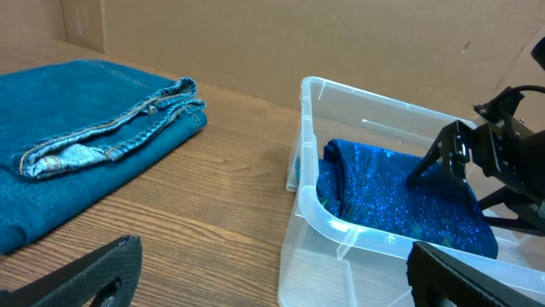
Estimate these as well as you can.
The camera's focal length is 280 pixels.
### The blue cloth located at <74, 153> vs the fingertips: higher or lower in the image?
Higher

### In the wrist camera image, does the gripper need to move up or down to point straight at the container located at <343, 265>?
Down

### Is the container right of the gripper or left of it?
Right

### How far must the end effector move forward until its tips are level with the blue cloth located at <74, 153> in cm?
~17 cm

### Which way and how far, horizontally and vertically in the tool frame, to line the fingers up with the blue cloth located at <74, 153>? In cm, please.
Left: 19 cm, down: 4 cm

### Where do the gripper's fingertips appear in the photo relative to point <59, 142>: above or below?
Below

